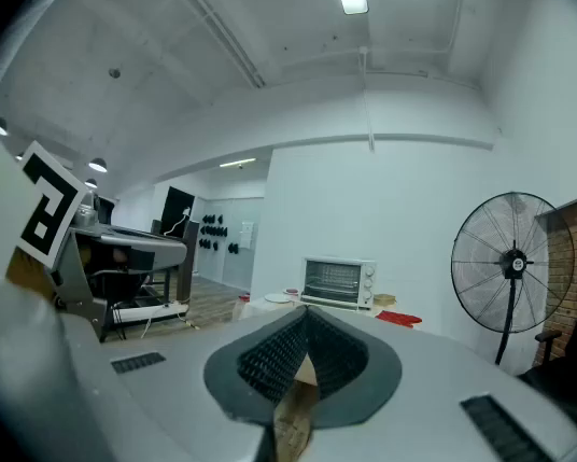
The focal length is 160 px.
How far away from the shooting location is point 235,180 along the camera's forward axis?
4.208m

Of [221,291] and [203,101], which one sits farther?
[221,291]

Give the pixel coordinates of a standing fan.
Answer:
(515, 263)

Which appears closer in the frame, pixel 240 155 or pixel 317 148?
pixel 317 148

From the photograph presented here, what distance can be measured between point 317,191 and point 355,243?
1.819 feet

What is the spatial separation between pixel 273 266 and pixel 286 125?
1468 millimetres

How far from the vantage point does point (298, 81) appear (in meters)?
1.681

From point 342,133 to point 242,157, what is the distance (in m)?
1.255

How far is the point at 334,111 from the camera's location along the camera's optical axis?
1.382 metres

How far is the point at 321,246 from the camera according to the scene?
1267 mm

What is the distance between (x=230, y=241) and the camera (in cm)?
412.3

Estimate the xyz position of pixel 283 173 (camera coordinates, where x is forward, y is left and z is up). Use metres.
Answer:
(1.541, 0.054, 0.555)

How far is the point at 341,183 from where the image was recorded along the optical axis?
1.276 m

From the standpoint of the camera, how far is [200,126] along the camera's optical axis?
240.4cm

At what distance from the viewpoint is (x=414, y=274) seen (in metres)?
0.935

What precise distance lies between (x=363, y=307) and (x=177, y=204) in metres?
4.931

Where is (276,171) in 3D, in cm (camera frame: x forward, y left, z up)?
(158.5, 13.1, 59.2)

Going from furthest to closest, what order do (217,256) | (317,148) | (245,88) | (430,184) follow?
(217,256) > (245,88) > (317,148) > (430,184)
